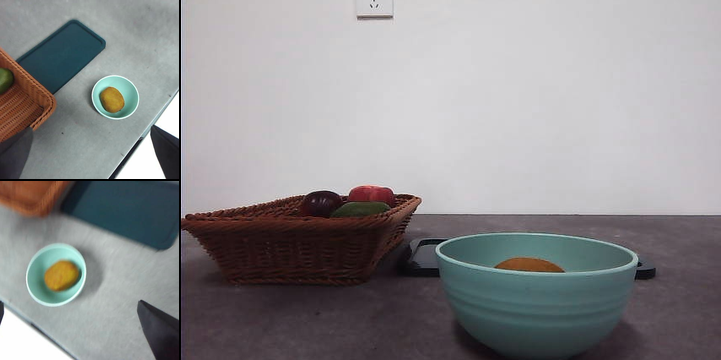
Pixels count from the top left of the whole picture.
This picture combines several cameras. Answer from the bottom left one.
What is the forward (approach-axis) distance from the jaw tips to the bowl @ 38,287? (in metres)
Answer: around 0.23 metres
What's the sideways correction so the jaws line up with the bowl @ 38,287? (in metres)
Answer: left: 0.07 metres
